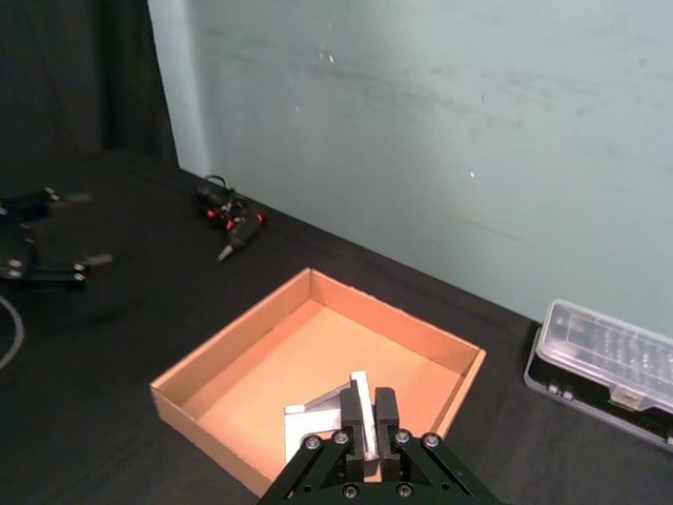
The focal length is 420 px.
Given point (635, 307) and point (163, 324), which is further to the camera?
point (635, 307)

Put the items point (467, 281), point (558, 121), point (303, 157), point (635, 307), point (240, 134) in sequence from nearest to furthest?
point (558, 121)
point (635, 307)
point (467, 281)
point (303, 157)
point (240, 134)

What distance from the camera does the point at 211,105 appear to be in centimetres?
105.2

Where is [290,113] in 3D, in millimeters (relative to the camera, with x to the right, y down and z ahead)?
(-98, -307, 905)

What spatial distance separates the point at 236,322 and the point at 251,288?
10.9cm

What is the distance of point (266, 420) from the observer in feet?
1.108

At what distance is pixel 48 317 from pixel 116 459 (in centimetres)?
19.3

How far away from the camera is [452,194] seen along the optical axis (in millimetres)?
756

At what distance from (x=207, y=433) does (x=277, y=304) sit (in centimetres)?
15.4

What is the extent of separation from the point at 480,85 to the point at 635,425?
50.9 centimetres

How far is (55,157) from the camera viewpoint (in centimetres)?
77.4

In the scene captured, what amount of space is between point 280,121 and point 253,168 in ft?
0.555

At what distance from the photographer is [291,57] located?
2.769 ft

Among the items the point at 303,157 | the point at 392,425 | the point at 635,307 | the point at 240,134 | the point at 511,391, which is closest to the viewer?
the point at 392,425

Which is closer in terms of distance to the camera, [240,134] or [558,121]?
[558,121]

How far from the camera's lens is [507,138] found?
657mm

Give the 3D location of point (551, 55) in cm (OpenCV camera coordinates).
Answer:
(30.3, -27.8, 57.6)

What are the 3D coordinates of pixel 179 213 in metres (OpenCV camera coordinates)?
(-0.232, -0.060, 0.614)

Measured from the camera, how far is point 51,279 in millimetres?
322

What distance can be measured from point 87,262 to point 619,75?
65.9cm

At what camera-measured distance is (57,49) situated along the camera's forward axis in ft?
2.397

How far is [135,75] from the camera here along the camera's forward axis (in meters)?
0.886
